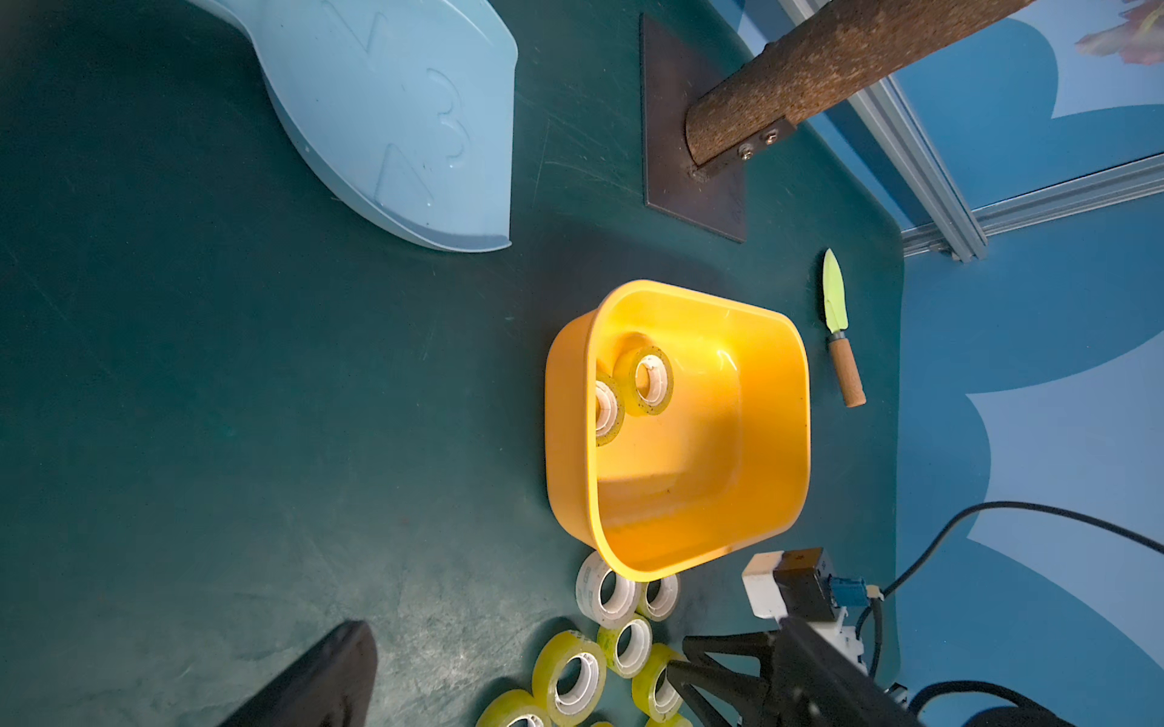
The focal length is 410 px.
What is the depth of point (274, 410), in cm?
18.3
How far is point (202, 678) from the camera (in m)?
0.167
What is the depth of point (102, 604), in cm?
15.1
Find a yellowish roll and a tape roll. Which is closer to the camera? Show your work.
Yellowish roll: at (661, 700), depth: about 31.2 cm
Tape roll: at (584, 695), depth: about 26.5 cm
Comparison: 26.5 < 31.2
Closer to the camera: tape roll
